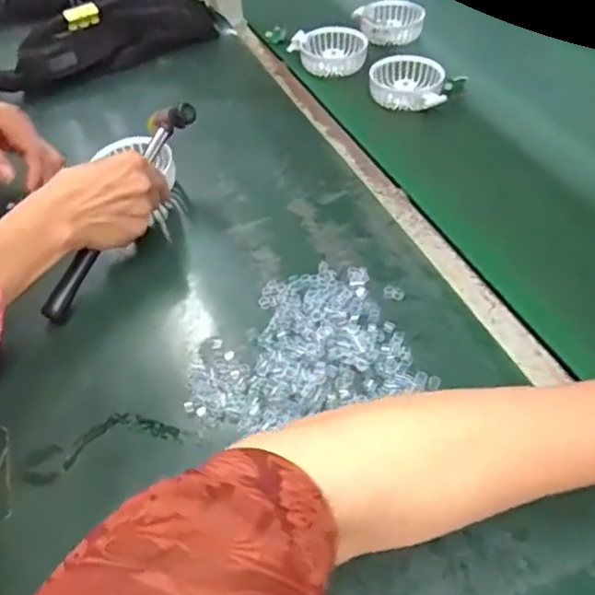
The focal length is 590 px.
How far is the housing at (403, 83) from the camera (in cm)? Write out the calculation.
Opposite edges: (368, 83), (444, 83)
Actual span: about 9.3 cm
Apparent span = 444 - 368 = 76 px
Distance from the camera = focal length * actual span / apparent span = 590 * 9.3 / 76 = 72.2 cm
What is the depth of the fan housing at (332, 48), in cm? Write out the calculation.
Opposite edges: (286, 49), (368, 48)
Actual span: about 11.0 cm
Apparent span = sqrt((368 - 286)^2 + (49 - 48)^2) = 82 px
Distance from the camera = focal length * actual span / apparent span = 590 * 11.0 / 82 = 79.1 cm
